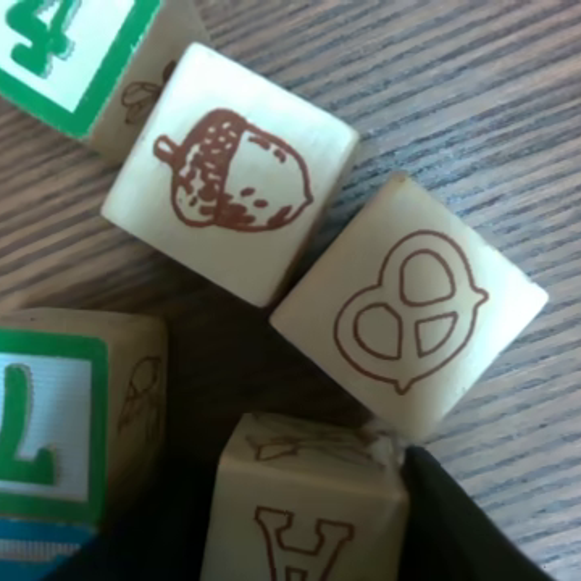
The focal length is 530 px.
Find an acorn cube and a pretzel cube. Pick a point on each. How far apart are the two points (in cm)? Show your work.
Acorn cube: at (229, 170), depth ≈ 7.8 cm
Pretzel cube: at (405, 307), depth ≈ 7.6 cm
Offset across the image ≈ 3.3 cm
Depth offset = 7.8 - 7.6 = 0.2 cm
Straight-line distance = sqrt(offset across the image^2 + depth offset^2) = sqrt(3.3^2 + 0.2^2) = 3.3 cm
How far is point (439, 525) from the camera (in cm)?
6.7
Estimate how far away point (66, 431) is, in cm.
8.2
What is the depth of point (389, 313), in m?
0.08
